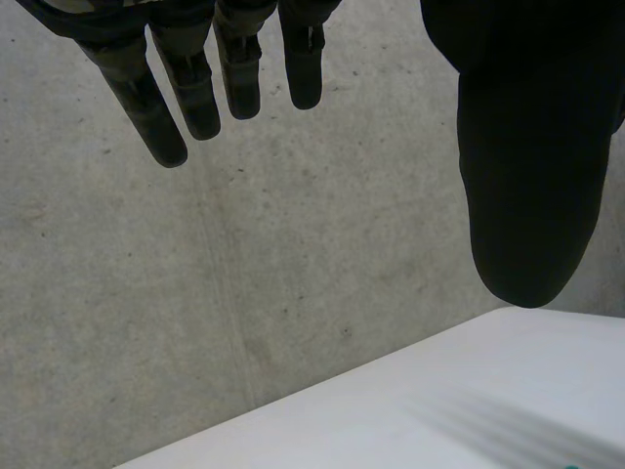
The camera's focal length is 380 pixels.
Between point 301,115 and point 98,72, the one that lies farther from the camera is point 301,115.
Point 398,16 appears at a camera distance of 865mm.
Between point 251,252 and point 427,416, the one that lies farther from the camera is point 251,252.
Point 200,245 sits 665mm from the camera.
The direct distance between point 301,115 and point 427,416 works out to 569mm.
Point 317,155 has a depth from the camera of 765mm.
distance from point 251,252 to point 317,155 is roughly 235mm
